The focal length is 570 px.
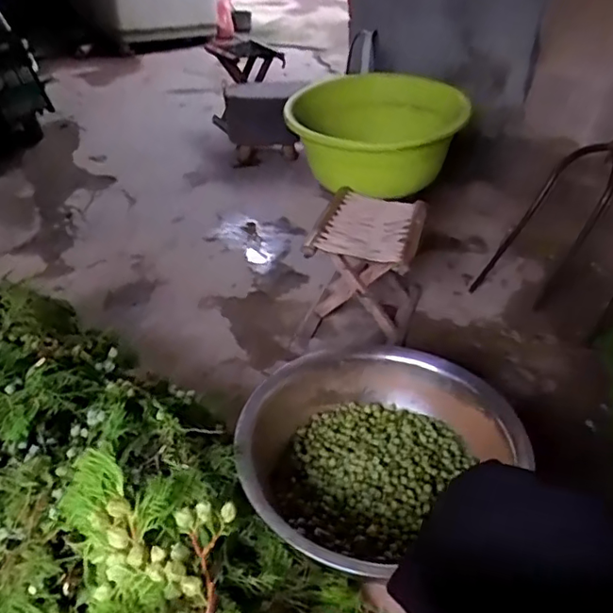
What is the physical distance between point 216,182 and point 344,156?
0.828 m

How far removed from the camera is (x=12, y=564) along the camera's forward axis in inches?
25.53

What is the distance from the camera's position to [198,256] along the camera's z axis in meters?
1.595

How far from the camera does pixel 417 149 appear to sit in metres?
1.244

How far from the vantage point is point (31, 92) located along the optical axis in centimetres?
207.5

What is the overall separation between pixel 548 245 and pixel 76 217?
4.630 feet

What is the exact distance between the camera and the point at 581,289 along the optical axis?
156.6 centimetres

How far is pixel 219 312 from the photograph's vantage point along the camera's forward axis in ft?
4.716

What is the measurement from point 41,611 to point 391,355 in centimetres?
67.5

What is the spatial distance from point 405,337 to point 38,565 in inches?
34.62

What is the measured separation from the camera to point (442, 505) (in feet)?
3.109

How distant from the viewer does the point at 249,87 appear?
2259 mm

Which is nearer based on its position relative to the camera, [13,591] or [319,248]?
[13,591]

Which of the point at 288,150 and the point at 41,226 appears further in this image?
the point at 288,150

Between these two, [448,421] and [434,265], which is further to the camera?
[434,265]

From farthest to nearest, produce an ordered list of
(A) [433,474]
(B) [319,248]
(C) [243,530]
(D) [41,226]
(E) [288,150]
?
(E) [288,150] → (D) [41,226] → (B) [319,248] → (A) [433,474] → (C) [243,530]

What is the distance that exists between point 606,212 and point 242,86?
1449 millimetres

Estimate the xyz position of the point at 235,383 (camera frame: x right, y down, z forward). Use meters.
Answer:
(-0.155, 0.167, 1.230)

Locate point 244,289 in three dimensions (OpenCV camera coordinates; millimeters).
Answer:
(-164, -46, 1501)

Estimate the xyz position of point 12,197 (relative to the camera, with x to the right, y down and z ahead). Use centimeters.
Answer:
(-97.8, -36.2, 188.0)

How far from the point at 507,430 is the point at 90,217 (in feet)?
4.817

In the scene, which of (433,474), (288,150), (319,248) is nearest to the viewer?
(433,474)

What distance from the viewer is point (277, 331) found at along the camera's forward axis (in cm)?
142.3
